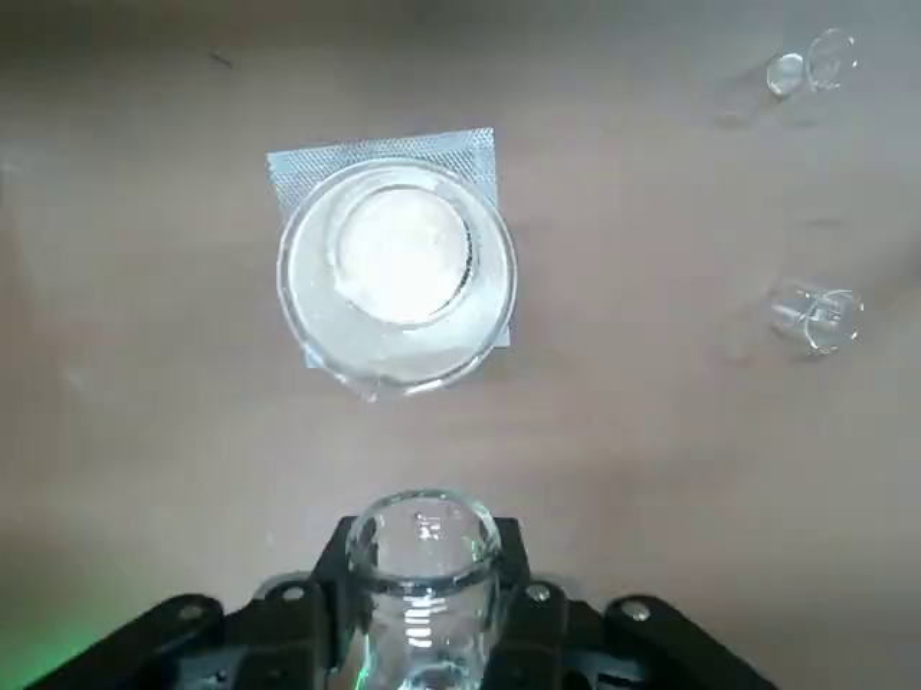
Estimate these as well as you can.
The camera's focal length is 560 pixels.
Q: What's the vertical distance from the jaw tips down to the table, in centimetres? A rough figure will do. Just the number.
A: 33
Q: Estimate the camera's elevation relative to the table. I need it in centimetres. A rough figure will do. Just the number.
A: 46
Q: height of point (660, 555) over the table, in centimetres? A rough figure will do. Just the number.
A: 0
